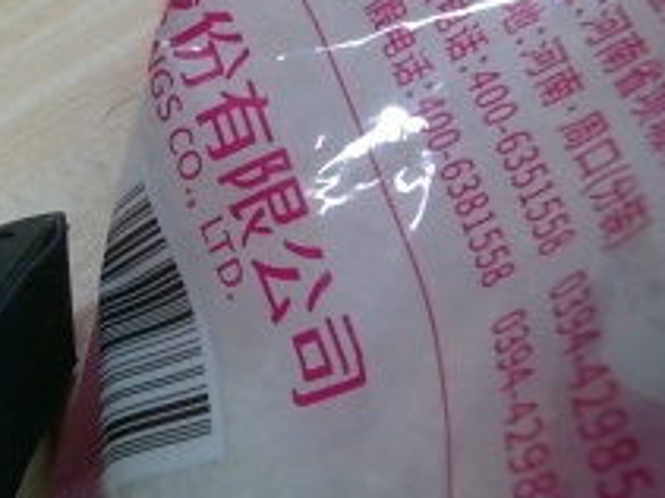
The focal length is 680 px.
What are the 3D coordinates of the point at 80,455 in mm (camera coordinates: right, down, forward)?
(-32, 26, 82)

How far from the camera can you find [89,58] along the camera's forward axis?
0.127 meters

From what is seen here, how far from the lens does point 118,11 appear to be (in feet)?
0.443

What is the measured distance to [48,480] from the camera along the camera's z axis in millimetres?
81

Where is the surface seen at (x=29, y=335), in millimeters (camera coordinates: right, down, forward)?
(-34, 10, 73)

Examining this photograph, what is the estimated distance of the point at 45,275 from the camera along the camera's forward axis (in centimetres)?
7.8

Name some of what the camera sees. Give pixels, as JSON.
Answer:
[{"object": "packet", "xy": [527, 275]}]

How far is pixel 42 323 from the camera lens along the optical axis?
0.076 m

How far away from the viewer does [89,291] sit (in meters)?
0.095

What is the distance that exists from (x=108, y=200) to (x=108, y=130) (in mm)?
15

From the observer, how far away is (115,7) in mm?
135

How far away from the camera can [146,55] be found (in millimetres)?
131
